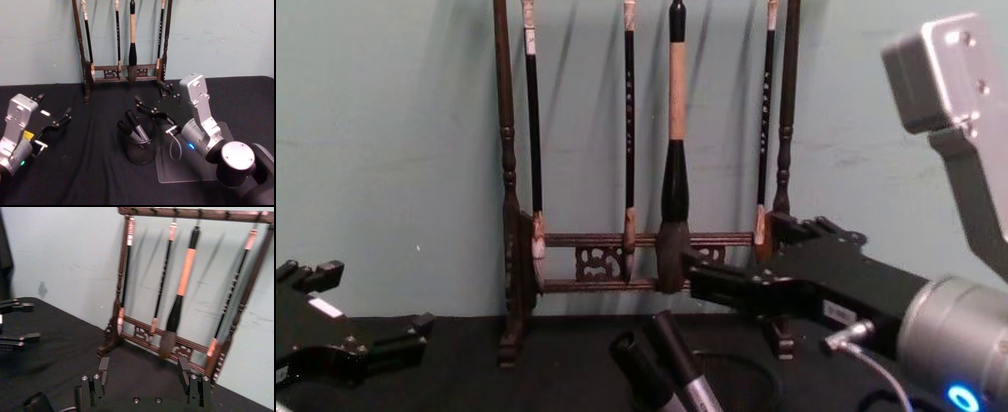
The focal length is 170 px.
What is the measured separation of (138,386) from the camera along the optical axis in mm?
349

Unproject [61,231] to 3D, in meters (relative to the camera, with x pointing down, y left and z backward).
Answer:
(-0.256, 0.245, -0.550)

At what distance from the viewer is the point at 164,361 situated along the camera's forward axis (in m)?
0.436

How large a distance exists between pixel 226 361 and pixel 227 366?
0.012 metres

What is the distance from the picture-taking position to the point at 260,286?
300mm

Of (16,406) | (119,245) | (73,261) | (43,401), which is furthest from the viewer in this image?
(73,261)

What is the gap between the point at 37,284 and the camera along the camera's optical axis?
2.331 ft

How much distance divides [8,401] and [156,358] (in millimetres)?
316

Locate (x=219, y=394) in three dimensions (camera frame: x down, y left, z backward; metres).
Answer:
(0.182, -0.178, -0.356)

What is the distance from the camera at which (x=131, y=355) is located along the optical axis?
0.442m

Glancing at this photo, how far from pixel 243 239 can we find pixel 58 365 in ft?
1.469

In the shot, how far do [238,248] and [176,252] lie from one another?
0.119m

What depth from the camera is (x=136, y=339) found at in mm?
405

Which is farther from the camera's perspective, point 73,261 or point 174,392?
point 73,261

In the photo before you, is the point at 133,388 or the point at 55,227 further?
the point at 55,227

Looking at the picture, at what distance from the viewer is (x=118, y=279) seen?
15.16 inches

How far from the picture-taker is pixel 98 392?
125 millimetres

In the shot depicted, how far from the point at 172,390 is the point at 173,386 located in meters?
0.012

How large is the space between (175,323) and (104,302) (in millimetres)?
271

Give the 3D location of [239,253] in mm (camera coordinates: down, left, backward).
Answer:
(-102, -189, -304)

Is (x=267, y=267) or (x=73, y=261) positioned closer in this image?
(x=267, y=267)

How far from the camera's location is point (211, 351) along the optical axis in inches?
12.19

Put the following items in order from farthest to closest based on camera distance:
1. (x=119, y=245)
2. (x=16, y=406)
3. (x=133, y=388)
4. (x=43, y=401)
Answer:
1. (x=119, y=245)
2. (x=133, y=388)
3. (x=16, y=406)
4. (x=43, y=401)
